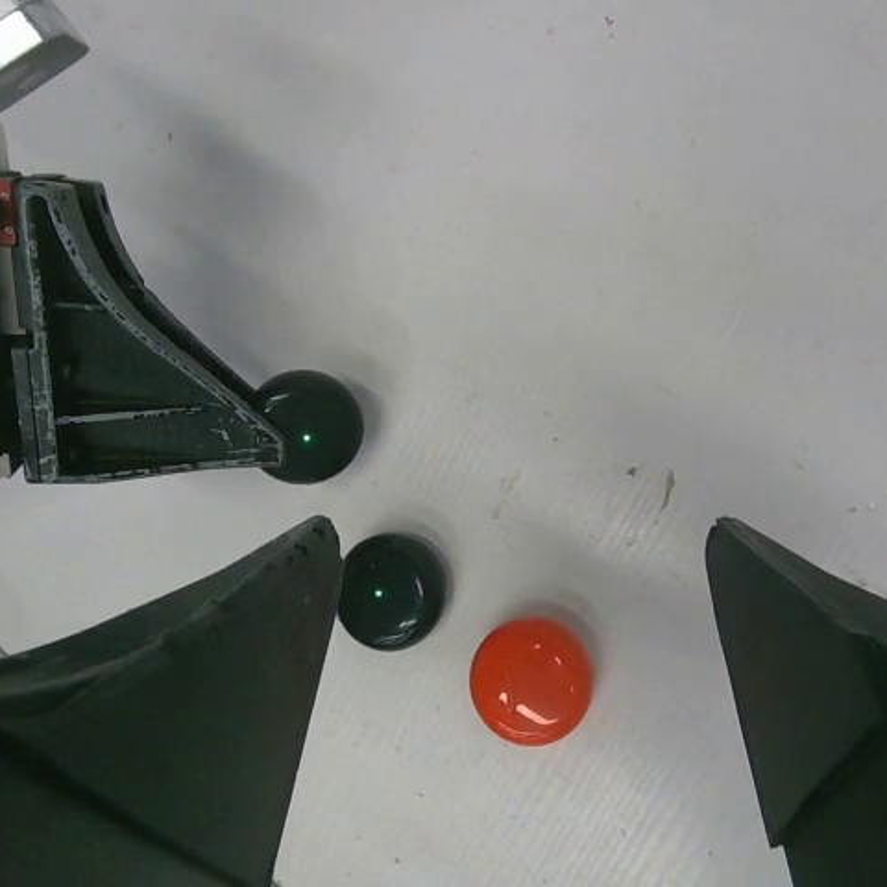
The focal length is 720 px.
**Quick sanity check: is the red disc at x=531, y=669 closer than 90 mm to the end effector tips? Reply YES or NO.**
NO

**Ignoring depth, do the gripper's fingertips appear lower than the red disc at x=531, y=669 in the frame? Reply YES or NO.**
NO

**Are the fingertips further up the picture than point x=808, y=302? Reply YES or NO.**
NO

